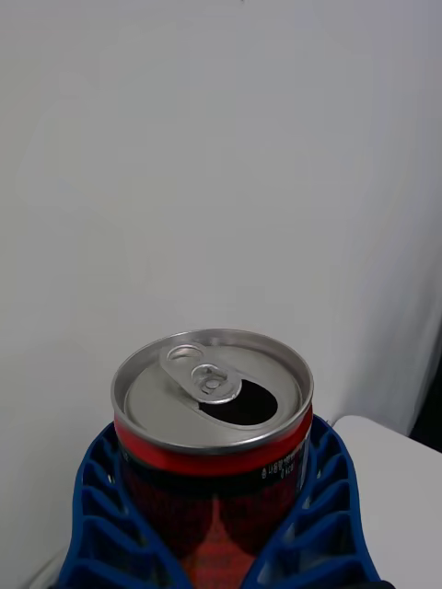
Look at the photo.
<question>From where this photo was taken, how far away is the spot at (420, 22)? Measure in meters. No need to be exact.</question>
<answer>0.41 meters</answer>
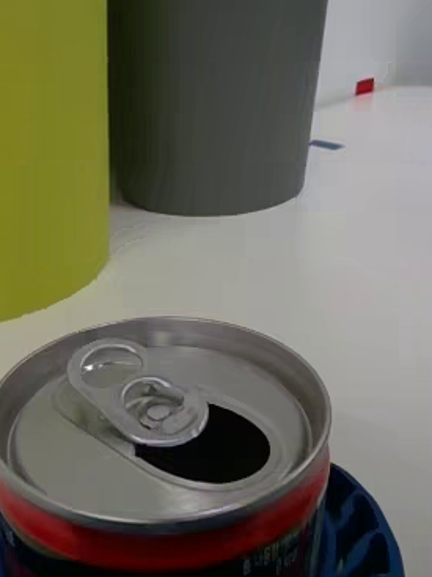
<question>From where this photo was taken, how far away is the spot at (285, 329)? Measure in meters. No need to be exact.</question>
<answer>0.32 meters</answer>
